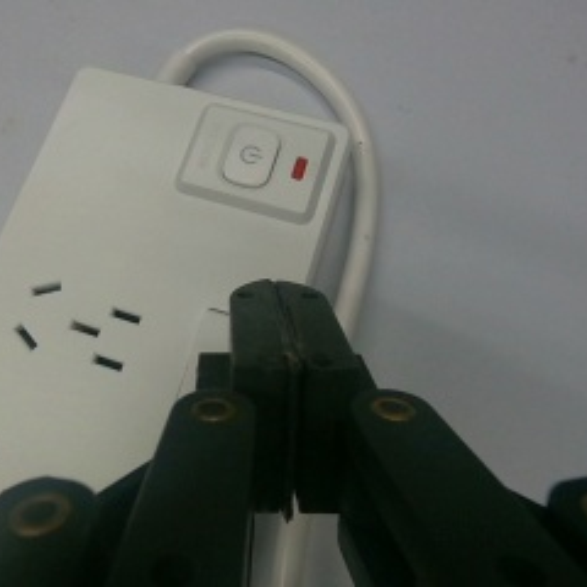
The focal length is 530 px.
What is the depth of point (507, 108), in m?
0.172
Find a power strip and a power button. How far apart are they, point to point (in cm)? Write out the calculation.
Power strip: at (174, 204), depth ~ 14.5 cm
Power button: at (255, 145), depth ~ 14.5 cm
Offset in the image plane ~ 2.7 cm
Depth offset = 14.5 - 14.5 = 0.0 cm
Total distance = sqrt(offset in the image plane**2 + depth offset**2) = sqrt(2.7**2 + 0.0**2) = 2.7 cm
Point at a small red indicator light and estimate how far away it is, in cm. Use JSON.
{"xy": [302, 160], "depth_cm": 14.3}
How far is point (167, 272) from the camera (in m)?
0.139
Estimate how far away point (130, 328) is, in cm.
13.6
